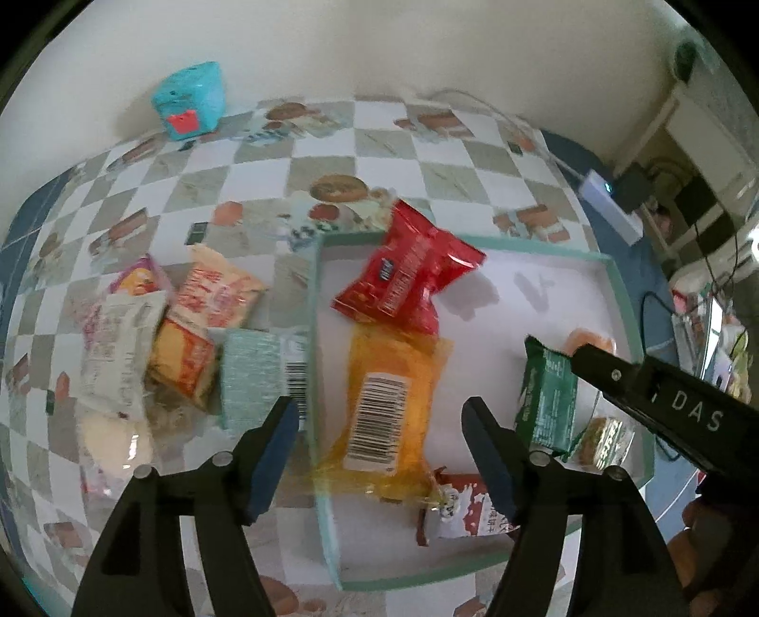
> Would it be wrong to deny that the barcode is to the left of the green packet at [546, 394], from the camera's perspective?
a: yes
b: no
a
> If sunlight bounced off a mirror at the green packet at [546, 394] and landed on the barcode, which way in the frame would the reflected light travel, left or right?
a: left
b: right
a
